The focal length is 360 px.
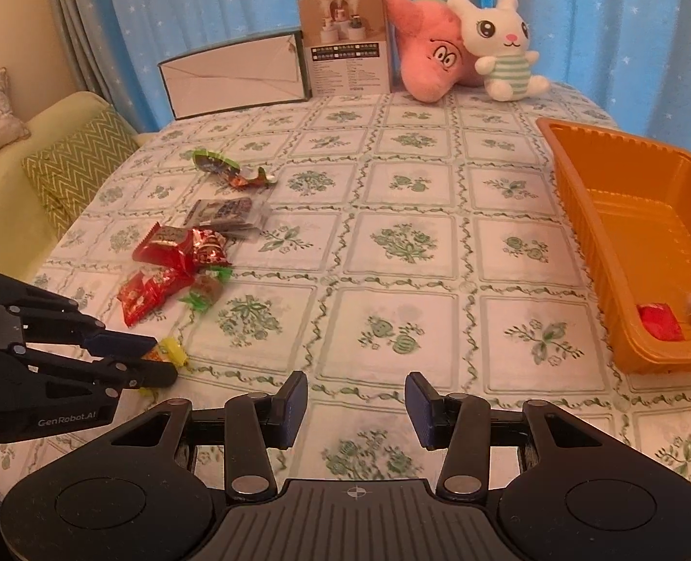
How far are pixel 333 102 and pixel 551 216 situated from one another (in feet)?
1.26

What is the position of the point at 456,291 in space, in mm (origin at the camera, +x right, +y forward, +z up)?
(77, 244, -7)

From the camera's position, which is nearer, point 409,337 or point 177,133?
point 409,337

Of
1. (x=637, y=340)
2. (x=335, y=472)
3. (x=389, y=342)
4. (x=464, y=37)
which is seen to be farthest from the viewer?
(x=464, y=37)

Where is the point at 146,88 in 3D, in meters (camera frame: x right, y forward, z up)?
(-0.753, 1.086, 0.728)

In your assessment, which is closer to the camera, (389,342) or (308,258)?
(389,342)

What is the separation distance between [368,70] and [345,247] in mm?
382

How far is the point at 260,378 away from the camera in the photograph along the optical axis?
21.7 centimetres

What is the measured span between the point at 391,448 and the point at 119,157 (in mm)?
1279

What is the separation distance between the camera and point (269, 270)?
0.930 feet

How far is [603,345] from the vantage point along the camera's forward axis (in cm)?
19.5

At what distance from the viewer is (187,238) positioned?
28.9cm

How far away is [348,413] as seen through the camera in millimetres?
195

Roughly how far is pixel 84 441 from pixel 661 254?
502mm

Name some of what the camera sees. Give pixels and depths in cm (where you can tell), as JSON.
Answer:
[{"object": "green sofa", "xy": [27, 185]}, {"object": "printed carton", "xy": [345, 44], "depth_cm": 48.5}, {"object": "orange tray", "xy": [595, 244]}, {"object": "white rabbit plush", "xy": [499, 44], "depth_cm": 41.5}, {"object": "flowered tablecloth", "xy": [405, 244], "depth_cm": 28.3}, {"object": "white folded box", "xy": [233, 78], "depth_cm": 53.0}]

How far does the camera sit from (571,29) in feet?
1.63

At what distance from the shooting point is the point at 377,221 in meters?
0.30

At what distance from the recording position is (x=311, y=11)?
450 mm
